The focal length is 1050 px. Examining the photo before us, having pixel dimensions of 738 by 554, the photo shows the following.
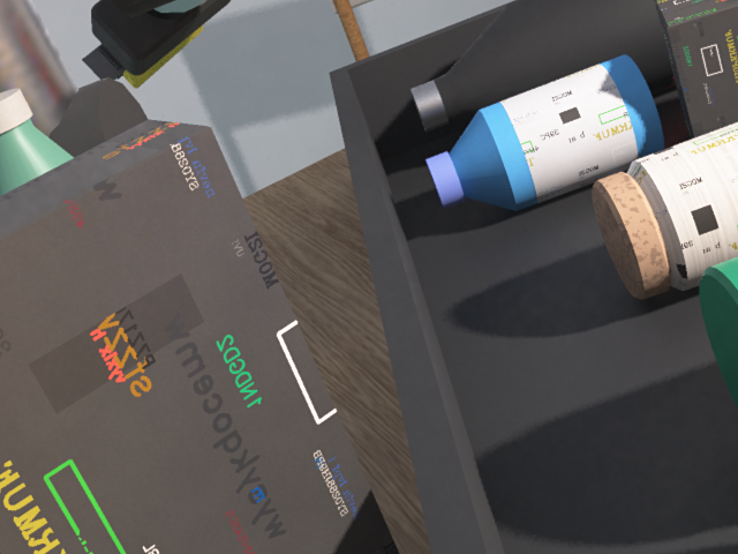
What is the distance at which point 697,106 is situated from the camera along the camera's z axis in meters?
0.55

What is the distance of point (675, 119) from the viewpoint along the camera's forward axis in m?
0.64

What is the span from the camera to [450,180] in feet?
1.92

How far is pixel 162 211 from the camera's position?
0.26 metres

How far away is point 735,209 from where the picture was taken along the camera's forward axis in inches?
16.87

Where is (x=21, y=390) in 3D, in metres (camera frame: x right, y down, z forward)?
(-0.082, 0.027, 0.246)

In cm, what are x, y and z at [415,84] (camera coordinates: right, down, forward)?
(3.3, -13.7, 75.0)

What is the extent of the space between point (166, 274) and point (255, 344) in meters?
0.03

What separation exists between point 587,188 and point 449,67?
19.2 centimetres

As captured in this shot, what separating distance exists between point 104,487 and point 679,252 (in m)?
0.27

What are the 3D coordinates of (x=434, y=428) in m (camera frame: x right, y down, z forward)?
(0.019, 0.044, 0.306)

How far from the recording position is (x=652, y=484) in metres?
0.36

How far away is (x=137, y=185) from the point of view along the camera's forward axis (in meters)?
0.25

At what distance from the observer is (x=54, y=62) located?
0.56 m

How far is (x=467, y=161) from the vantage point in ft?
1.91

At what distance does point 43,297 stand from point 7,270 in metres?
0.01
